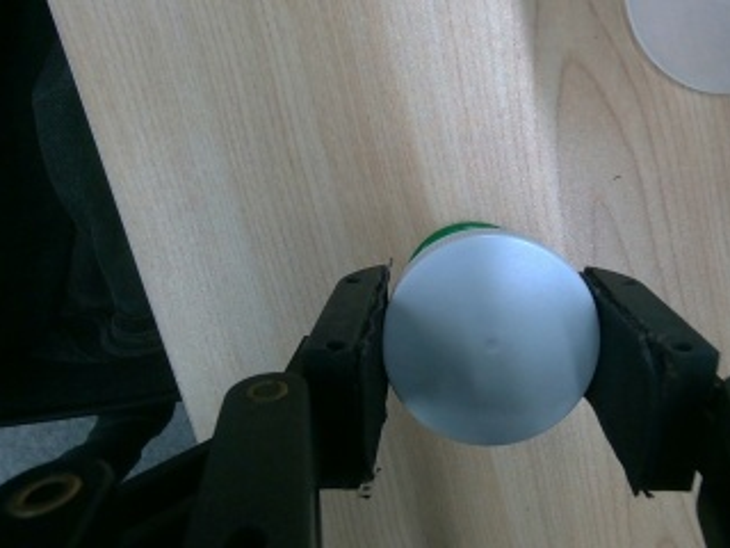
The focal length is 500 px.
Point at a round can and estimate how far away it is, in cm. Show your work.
Pixel: (489, 339)
Edges: (388, 305), (594, 373)
Apparent span = sqrt((594 - 388)^2 + (373 - 305)^2) = 217 px
Actual span ≈ 3.9 cm
Distance = focal length * actual span / apparent span = 500 * 3.9 / 217 = 9.0 cm
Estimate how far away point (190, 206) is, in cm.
13.8
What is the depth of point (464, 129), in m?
0.135
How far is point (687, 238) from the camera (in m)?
0.139
